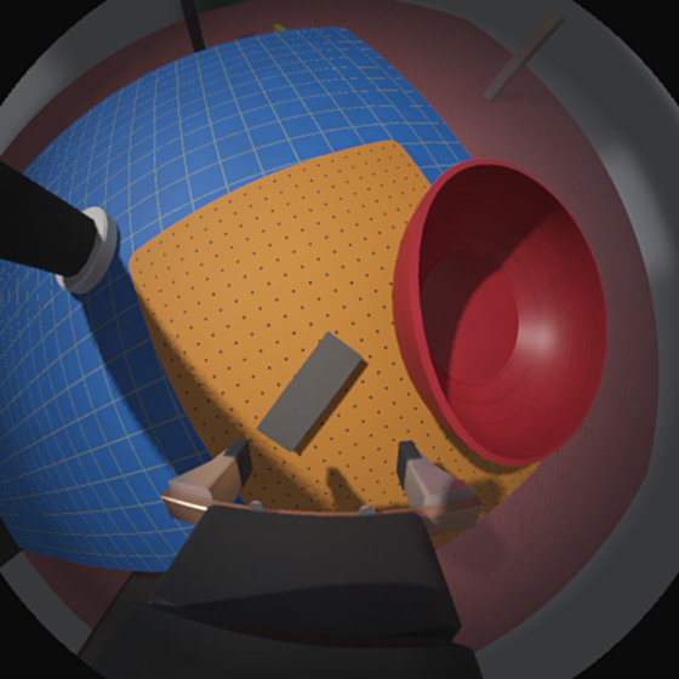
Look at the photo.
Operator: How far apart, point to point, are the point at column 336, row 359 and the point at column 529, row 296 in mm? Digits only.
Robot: 200
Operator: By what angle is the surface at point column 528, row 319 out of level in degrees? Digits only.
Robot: 42
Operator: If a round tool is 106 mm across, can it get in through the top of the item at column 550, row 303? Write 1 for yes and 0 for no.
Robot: 1
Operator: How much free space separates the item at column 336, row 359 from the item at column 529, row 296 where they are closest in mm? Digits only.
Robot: 33
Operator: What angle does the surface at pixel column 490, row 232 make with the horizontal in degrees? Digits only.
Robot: 50
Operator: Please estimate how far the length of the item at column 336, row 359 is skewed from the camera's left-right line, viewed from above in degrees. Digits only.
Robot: 53
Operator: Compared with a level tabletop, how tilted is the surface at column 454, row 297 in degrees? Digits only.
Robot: 0
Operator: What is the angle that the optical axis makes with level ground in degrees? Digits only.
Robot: 82
